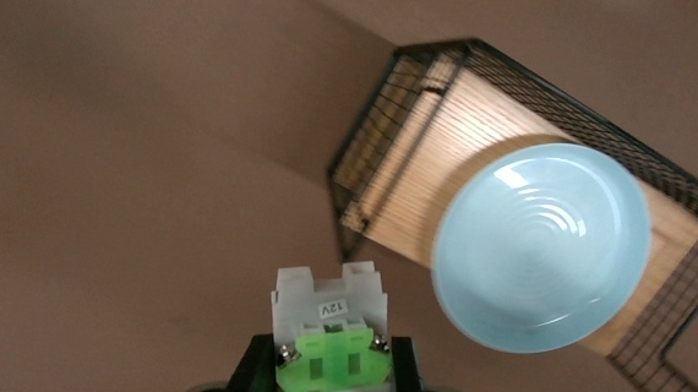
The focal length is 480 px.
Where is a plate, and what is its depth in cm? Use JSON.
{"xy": [544, 243], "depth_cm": 40.5}
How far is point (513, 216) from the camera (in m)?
0.395
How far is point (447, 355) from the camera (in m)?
0.617
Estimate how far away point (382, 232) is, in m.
0.394
